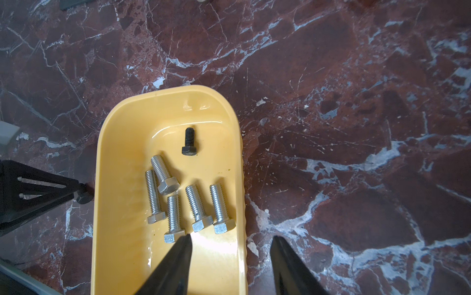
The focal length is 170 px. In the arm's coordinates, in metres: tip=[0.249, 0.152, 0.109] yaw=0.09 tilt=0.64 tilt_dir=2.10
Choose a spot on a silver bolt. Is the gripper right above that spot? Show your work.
Silver bolt: pixel (203, 220)
Going straight down, the gripper lands at: (245, 222)
Gap right in the picture ≈ -0.058 m
Gap up in the picture ≈ -0.015 m
Picture right, in the arm's axes = (cos(yaw), sin(yaw)) = (cos(0.09), sin(0.09)) = (0.996, 0.090)
Picture up, in the arm's axes = (-sin(yaw), cos(yaw)) = (-0.090, 0.996)
Move = gap right × picture right + gap up × picture up = -0.058 × (0.996, 0.090) + (-0.015) × (-0.090, 0.996) = (-0.056, -0.020) m
New position = tip + move = (0.249, 0.152) + (-0.056, -0.020) = (0.193, 0.132) m
Distance to move = √((-0.056)² + (-0.020)²) = 0.059 m
Lined up (within 0.02 m)? 0.059 ≥ 0.02, so no
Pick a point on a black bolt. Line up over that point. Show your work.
Black bolt: pixel (189, 150)
Going straight down, the gripper lands at: (245, 222)
Gap right in the picture ≈ -0.080 m
Gap up in the picture ≈ 0.059 m
Picture right, in the arm's axes = (cos(yaw), sin(yaw)) = (cos(0.09), sin(0.09)) = (0.996, 0.090)
Picture up, in the arm's axes = (-sin(yaw), cos(yaw)) = (-0.090, 0.996)
Move = gap right × picture right + gap up × picture up = -0.080 × (0.996, 0.090) + 0.059 × (-0.090, 0.996) = (-0.085, 0.052) m
New position = tip + move = (0.249, 0.152) + (-0.085, 0.052) = (0.164, 0.204) m
Distance to move = √((-0.085)² + 0.052²) = 0.100 m
Lined up before moving (within 0.02 m)? 0.100 ≥ 0.02, so no
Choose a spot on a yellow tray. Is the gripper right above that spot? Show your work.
Yellow tray: pixel (146, 124)
Going straight down, the gripper lands at: (245, 222)
Gap right in the picture ≈ -0.141 m
Gap up in the picture ≈ 0.092 m
Picture right, in the arm's axes = (cos(yaw), sin(yaw)) = (cos(0.09), sin(0.09)) = (0.996, 0.090)
Picture up, in the arm's axes = (-sin(yaw), cos(yaw)) = (-0.090, 0.996)
Move = gap right × picture right + gap up × picture up = -0.141 × (0.996, 0.090) + 0.092 × (-0.090, 0.996) = (-0.149, 0.079) m
New position = tip + move = (0.249, 0.152) + (-0.149, 0.079) = (0.100, 0.231) m
Distance to move = √((-0.149)² + 0.079²) = 0.169 m
Lined up (within 0.02 m)? 0.169 ≥ 0.02, so no
